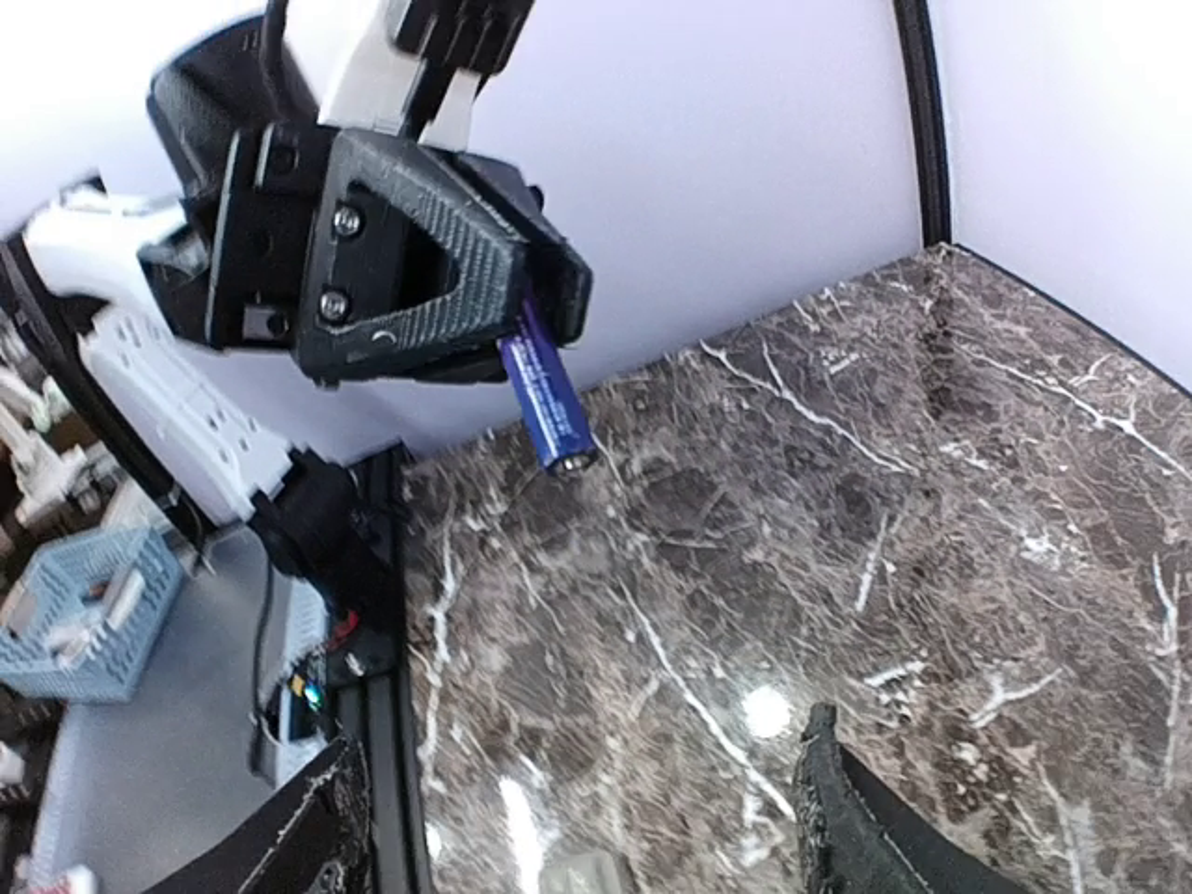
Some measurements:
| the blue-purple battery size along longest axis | 2.9 cm. |
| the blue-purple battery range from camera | 10.9 cm. |
